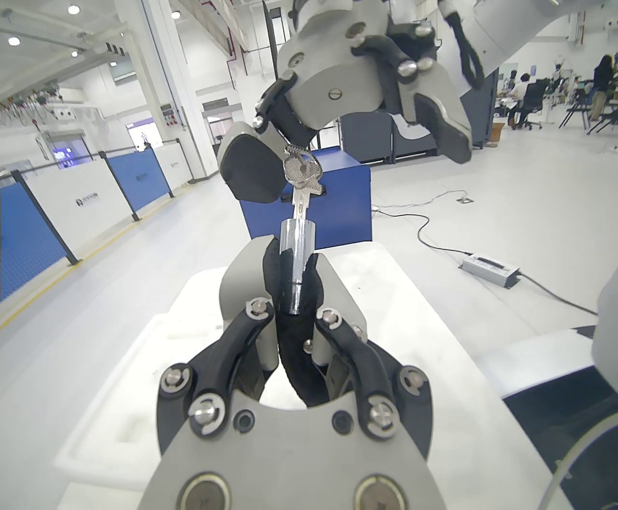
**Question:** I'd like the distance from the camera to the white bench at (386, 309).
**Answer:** 45.9 centimetres

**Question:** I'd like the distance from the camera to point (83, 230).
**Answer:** 314.2 centimetres

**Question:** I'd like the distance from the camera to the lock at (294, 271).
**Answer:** 11.1 centimetres

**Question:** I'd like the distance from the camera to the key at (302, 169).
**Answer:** 13.9 centimetres

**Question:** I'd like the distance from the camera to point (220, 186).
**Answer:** 534.0 centimetres

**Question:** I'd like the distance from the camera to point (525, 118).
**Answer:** 446.3 centimetres

